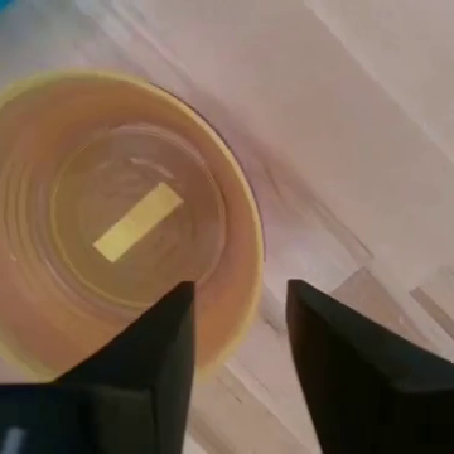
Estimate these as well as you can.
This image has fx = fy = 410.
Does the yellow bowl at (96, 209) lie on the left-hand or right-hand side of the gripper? The yellow bowl at (96, 209) lies to the gripper's left.
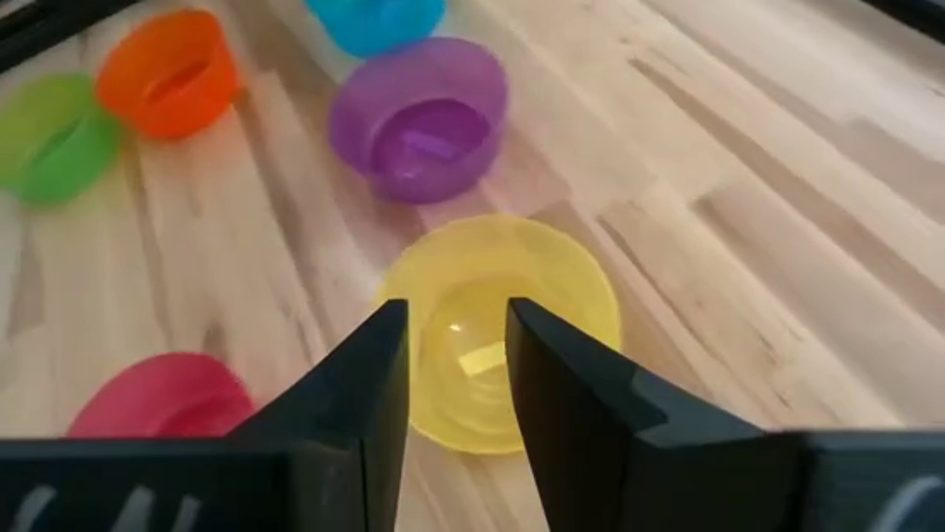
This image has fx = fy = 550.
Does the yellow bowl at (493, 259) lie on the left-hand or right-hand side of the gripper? The yellow bowl at (493, 259) lies to the gripper's right.
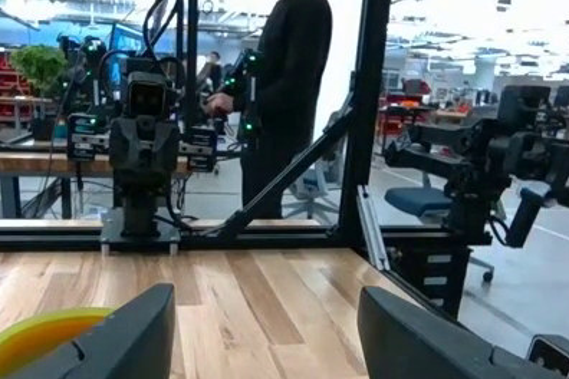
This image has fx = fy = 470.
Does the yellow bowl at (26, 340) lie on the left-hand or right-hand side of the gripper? The yellow bowl at (26, 340) lies to the gripper's left.
